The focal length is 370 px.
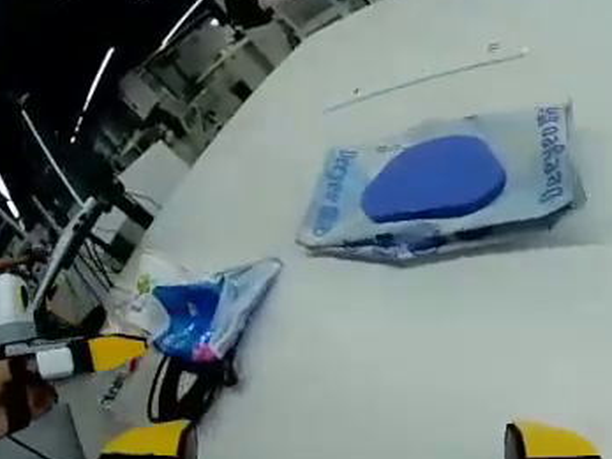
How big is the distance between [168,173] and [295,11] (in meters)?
1.75

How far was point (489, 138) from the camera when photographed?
9.18 inches

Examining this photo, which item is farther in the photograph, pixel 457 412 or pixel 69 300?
pixel 69 300

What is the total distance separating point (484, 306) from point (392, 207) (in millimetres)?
102

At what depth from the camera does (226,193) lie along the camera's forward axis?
0.56 metres

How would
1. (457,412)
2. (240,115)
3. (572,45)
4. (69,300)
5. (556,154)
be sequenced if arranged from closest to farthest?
1. (457,412)
2. (556,154)
3. (572,45)
4. (240,115)
5. (69,300)

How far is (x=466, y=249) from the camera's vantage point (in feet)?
0.68

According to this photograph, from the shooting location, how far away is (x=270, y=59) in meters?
3.63

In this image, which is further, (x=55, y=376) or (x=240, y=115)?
(x=240, y=115)

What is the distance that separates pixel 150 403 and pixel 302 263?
204 millimetres

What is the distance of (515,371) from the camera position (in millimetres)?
143

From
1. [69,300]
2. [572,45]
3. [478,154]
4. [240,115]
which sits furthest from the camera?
[69,300]

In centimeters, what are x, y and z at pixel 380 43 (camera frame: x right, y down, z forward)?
(12.2, -32.9, 58.6)

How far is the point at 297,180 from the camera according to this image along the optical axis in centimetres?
42.1

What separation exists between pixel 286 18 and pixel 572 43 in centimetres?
306.6

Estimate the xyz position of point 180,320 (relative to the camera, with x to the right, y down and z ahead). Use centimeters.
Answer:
(-12.6, 8.8, 34.8)

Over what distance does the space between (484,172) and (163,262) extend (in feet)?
1.06

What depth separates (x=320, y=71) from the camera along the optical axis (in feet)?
2.27

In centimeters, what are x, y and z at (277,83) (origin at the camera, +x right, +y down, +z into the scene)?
(-7.4, -35.7, 86.3)

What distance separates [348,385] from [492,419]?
89 millimetres

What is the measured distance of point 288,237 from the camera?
0.35 metres

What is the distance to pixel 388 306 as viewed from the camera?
8.71 inches

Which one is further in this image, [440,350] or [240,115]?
[240,115]
